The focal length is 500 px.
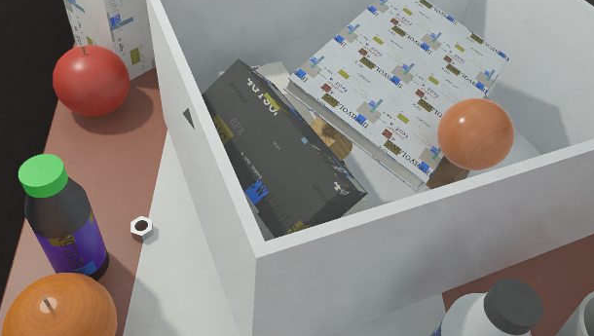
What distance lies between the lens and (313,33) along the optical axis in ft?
1.853

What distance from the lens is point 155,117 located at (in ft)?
1.898

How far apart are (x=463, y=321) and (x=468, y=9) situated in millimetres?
439

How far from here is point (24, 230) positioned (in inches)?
18.45

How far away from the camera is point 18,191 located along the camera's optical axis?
123.3 cm

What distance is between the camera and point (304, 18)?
544mm

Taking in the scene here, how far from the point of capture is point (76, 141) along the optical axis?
0.544m

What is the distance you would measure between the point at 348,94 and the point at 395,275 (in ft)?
0.487

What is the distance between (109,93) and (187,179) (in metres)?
0.133

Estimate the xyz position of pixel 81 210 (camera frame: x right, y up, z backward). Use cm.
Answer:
(-16.4, -3.2, -37.8)

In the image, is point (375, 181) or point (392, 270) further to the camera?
point (375, 181)

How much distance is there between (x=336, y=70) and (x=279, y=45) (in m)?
0.149

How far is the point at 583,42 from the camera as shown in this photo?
500mm

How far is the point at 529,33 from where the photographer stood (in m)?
0.557

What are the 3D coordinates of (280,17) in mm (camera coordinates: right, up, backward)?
(-17, 161, -529)
